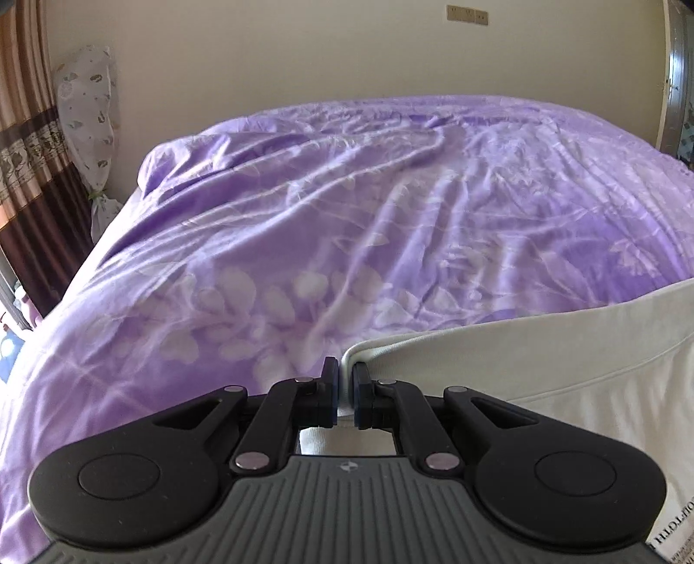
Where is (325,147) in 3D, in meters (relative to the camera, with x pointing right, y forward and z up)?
(-0.034, 0.479, 0.226)

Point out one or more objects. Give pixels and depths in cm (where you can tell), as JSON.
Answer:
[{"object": "brown patterned curtain", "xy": [26, 173]}, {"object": "wall socket", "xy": [467, 17]}, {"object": "white garment", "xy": [541, 369], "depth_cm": 17.2}]

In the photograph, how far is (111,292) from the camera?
0.230 meters

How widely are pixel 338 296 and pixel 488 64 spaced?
1.782 m

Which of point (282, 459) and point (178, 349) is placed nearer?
point (282, 459)

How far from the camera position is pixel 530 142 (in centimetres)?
56.2

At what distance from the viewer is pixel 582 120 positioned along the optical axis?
2.225ft

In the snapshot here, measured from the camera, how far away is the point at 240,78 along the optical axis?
1.227 m

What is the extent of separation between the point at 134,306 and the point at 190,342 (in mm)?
64

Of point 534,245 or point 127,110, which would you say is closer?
point 534,245

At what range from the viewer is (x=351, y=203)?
35.1cm

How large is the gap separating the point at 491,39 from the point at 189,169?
1713 mm

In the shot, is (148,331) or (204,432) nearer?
(204,432)

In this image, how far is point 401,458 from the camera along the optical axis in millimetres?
61

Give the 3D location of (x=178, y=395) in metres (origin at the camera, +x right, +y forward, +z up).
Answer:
(-0.112, 0.186, -0.070)

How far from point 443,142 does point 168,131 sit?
1.399 m

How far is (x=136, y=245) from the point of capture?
1.047ft

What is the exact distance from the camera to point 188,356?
204 mm
